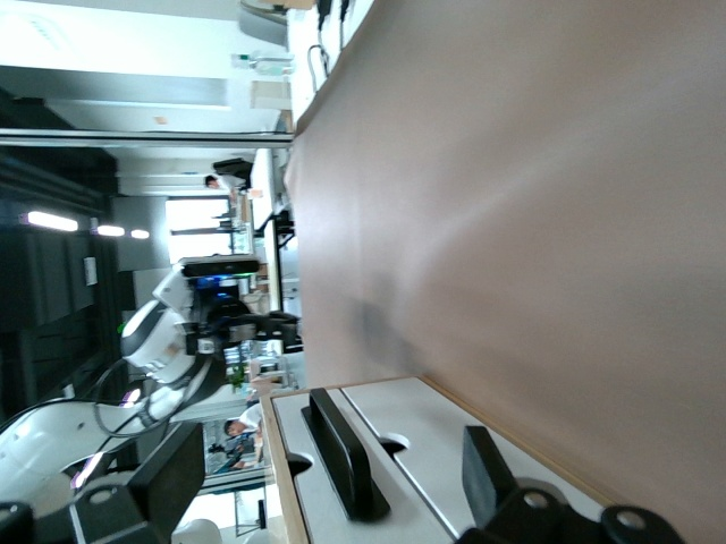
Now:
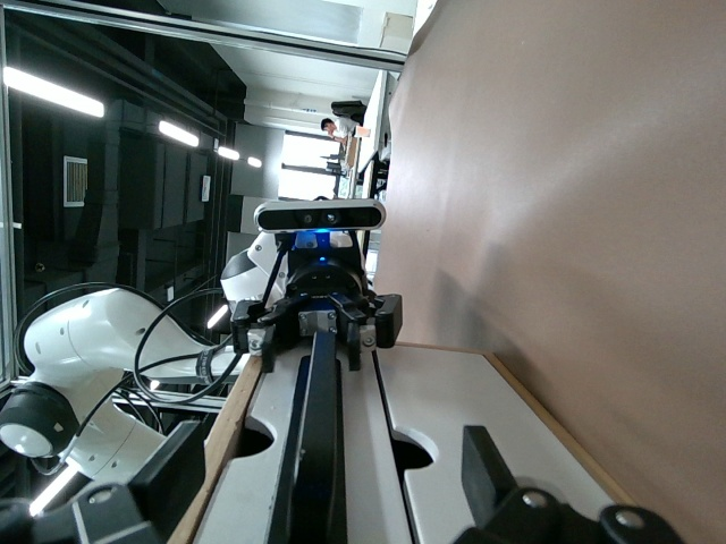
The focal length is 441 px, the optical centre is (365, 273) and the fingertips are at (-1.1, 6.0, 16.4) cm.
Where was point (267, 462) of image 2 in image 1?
[317, 472]
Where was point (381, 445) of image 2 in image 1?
[375, 446]
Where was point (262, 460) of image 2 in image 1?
[313, 471]
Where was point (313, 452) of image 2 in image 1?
[353, 450]
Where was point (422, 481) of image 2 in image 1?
[407, 461]
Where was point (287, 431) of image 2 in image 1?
[318, 453]
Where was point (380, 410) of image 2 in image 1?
[364, 426]
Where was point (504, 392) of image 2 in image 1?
[438, 399]
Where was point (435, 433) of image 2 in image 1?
[404, 432]
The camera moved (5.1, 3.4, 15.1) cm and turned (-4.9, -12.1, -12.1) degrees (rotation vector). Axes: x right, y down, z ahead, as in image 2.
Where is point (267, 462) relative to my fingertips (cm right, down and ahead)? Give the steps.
Same point in image 1: (317, 472)
Lens distortion: small
Without the rotation = (317, 472) rotated by (4.9, 12.1, 12.1) degrees = (375, 423)
Shift in x = 375 - 267 = 108 px
Pixels from centre = 375 - 365 = 10 px
Depth = (focal length * move right - pixels from centre * move ahead) / shift = (441 * 5.1 - 10 * 15.1) / 108 = (2249.1 - 151) / 108 = 2098.1 / 108 = 19.4 cm
Right of the camera = (x - centre x) * depth / focal length = (267 - 365) * 19.4 / 441 = -4.3 cm
Down from the camera = (y - centre y) * depth / focal length = (462 - 273) * 19.4 / 441 = 8.3 cm
Offset = (right, down, depth) - fingertips = (-4.3, 8.3, 19.4) - (-1.1, 6.0, 16.4) = (-3.2, 2.3, 3.0) cm
Is that point where the fingertips would close? no
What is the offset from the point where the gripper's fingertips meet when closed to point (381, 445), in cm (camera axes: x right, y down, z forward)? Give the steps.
Same point in image 1: (375, 446)
Lens distortion: small
Without the rotation = (375, 446) rotated by (4.9, 12.1, 12.1) degrees = (435, 415)
Shift in x = 435 - 381 = 54 px
Pixels from centre = 435 - 365 = 70 px
Depth = (focal length * move right - pixels from centre * move ahead) / shift = (441 * 5.1 - 70 * 15.1) / 54 = (2249.1 - 1057) / 54 = 1192.1 / 54 = 22.1 cm
Right of the camera = (x - centre x) * depth / focal length = (381 - 365) * 22.1 / 441 = 0.8 cm
Down from the camera = (y - centre y) * depth / focal length = (445 - 273) * 22.1 / 441 = 8.6 cm
Offset = (right, down, depth) - fingertips = (0.8, 8.6, 22.1) - (-1.1, 6.0, 16.4) = (1.9, 2.6, 5.7) cm
Is that point where the fingertips would close? no
